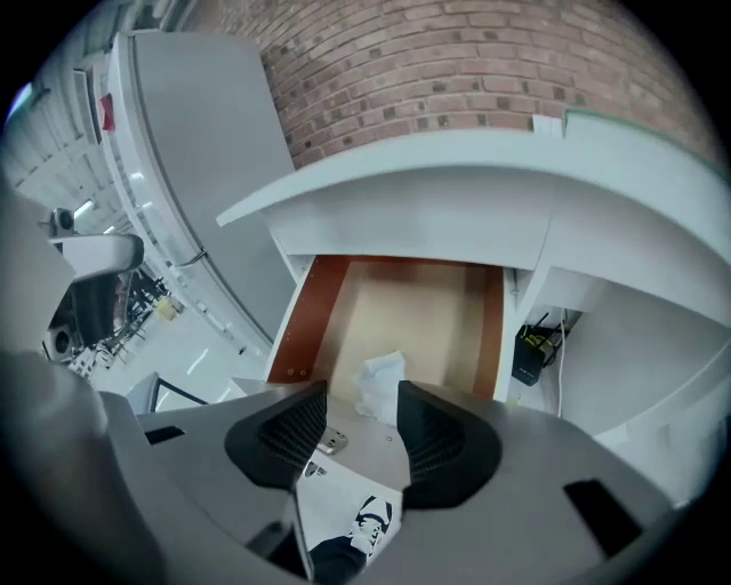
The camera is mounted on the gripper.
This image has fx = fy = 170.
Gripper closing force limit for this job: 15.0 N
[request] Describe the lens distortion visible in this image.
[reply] The image has strong fisheye distortion, with curved lines and dark corners.
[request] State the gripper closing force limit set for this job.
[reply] 15.0 N
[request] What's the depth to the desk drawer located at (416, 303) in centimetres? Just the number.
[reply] 29.1
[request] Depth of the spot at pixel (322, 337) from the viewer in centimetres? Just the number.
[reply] 34.1
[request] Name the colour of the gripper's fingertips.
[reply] The gripper's fingertips are black.
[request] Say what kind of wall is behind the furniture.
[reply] The wall behind the furniture is brick.
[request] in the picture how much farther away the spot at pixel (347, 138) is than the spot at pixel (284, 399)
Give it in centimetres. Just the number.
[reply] 44.7
